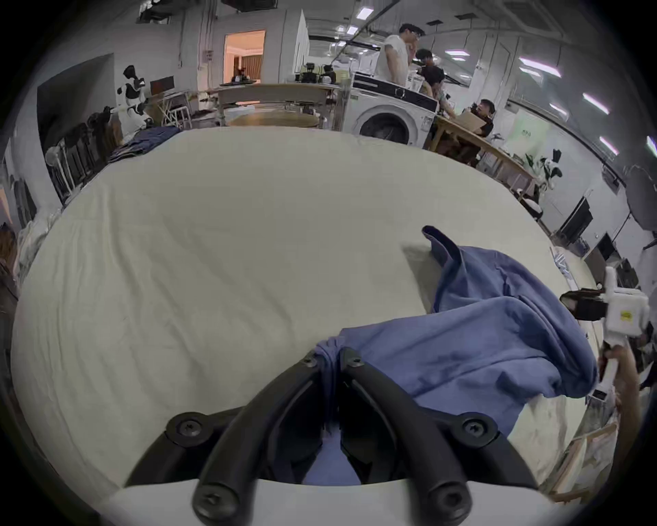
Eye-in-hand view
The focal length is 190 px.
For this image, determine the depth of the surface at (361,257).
23.9cm

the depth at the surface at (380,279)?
22.3cm

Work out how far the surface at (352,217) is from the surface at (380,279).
11.1cm

